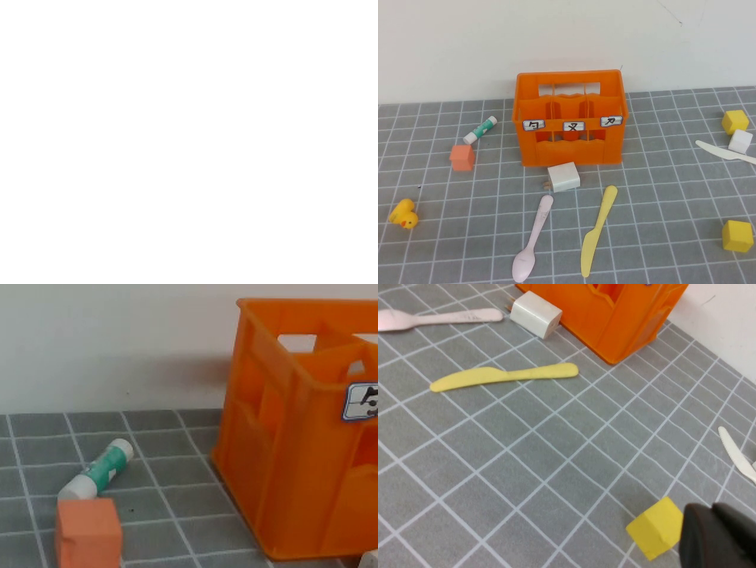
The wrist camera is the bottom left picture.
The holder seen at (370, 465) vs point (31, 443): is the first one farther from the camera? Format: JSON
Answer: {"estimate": false}
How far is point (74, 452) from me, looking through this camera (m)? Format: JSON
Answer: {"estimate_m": 0.552}
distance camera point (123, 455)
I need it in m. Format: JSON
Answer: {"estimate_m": 0.533}
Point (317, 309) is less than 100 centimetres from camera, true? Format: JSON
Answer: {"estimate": true}
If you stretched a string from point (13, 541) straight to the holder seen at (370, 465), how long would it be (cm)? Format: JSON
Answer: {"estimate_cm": 22.7}
